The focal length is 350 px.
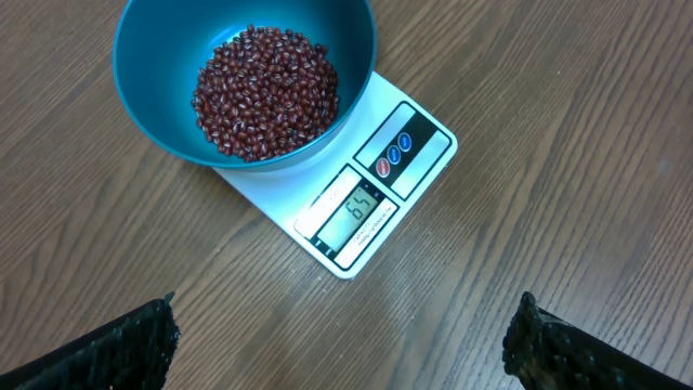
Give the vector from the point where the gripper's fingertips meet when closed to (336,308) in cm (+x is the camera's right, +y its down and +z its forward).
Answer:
(-0.8, 5.6, 18.5)

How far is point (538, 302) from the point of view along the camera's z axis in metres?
0.279

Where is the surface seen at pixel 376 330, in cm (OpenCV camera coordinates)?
(2.2, 10.6, 27.6)

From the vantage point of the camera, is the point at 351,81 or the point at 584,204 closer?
the point at 351,81

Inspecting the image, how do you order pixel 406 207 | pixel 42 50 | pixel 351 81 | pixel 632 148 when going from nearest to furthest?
pixel 351 81, pixel 406 207, pixel 632 148, pixel 42 50

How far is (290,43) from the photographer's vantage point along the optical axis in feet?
0.925

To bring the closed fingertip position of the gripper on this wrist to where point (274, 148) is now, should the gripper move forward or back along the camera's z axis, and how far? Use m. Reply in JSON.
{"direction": "forward", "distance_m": 0.166}

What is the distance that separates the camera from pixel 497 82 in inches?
12.72

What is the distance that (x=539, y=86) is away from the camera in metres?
0.322

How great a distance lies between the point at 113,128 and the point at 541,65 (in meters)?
0.402

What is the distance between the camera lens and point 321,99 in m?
0.270

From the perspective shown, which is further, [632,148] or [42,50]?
[42,50]

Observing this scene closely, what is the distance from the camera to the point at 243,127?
0.861ft

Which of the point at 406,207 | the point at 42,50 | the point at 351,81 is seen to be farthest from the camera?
the point at 42,50

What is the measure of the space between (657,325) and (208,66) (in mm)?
410

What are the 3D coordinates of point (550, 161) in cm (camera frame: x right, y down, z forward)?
(17.7, -3.0, 30.5)

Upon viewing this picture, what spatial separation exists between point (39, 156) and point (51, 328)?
0.152 m

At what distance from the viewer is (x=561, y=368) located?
76 mm

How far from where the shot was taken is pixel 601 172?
30.2cm

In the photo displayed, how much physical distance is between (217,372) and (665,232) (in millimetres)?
382

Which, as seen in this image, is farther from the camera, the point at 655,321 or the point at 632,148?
the point at 632,148

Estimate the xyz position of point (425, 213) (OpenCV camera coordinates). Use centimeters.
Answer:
(6.5, 1.5, 29.7)

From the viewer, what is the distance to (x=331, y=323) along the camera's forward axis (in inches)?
10.94

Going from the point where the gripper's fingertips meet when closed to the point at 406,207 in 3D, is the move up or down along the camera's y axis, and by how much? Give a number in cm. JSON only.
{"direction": "up", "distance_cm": 2.4}

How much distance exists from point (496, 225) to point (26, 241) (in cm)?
40.0

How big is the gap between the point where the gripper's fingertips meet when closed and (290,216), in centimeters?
18.8

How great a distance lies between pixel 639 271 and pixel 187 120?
37.9cm
